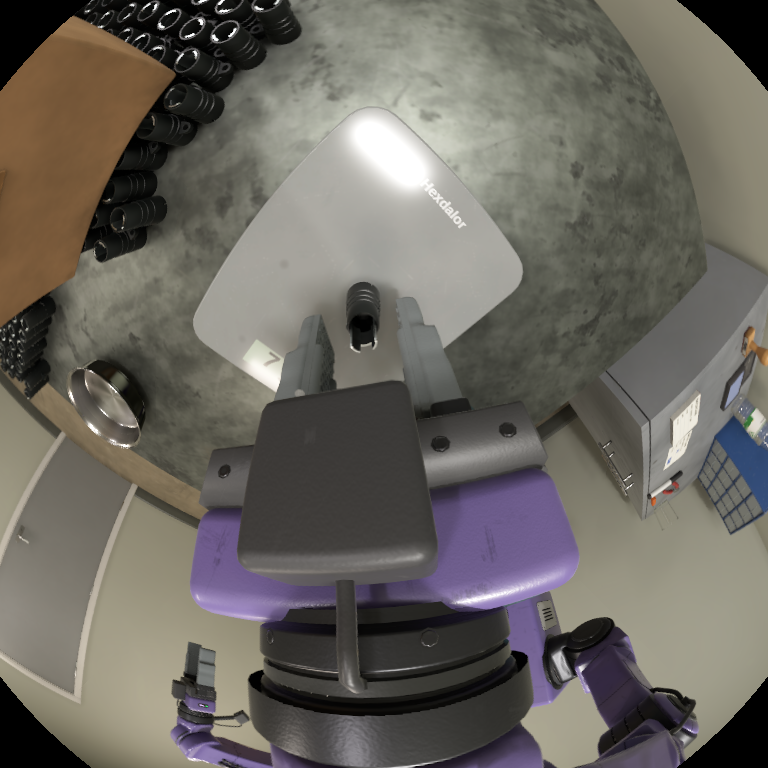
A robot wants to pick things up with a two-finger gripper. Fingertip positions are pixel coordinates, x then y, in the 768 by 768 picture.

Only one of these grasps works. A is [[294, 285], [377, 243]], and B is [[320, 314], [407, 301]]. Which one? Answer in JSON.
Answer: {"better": "B", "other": "misses"}

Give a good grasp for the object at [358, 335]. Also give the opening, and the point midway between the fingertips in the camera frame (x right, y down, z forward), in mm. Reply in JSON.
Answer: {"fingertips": [[329, 312], [397, 311]], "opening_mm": 41, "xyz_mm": [-12, -44, 172]}

